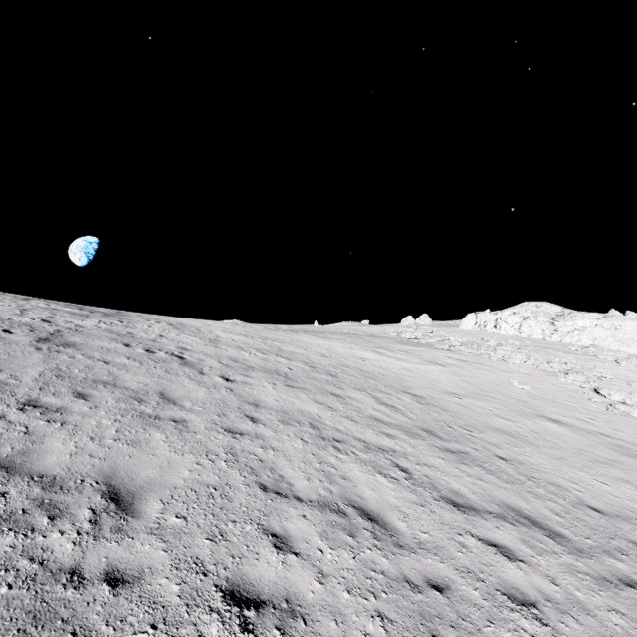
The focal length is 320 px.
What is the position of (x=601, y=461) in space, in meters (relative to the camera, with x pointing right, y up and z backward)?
(10.07, -5.08, -11.33)

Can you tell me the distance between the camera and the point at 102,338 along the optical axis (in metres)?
13.6

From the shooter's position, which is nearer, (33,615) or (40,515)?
(33,615)

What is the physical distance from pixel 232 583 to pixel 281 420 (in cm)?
530

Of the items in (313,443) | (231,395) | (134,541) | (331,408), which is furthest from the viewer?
(331,408)

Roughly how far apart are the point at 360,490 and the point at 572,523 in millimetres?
5158

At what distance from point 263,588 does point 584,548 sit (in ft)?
22.2

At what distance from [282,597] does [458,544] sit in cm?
349

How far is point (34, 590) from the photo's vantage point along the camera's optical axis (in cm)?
311

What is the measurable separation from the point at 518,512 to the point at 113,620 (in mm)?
7862

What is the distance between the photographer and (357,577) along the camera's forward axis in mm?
4328

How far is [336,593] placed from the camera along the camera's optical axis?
3.99 m

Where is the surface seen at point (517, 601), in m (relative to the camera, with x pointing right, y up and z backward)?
(2.91, -4.15, -4.67)

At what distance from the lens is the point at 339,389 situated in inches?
538

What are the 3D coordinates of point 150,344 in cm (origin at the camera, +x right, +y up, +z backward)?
(-769, -121, -1461)

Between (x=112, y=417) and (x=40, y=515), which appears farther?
(x=112, y=417)

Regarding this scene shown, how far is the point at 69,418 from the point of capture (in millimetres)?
6328

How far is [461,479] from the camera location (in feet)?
26.6

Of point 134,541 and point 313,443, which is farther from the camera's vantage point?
point 313,443

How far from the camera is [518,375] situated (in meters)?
22.0

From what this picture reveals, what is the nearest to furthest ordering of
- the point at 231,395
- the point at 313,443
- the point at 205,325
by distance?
the point at 313,443 → the point at 231,395 → the point at 205,325

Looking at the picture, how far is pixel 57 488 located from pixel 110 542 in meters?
1.36

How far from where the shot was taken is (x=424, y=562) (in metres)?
4.97
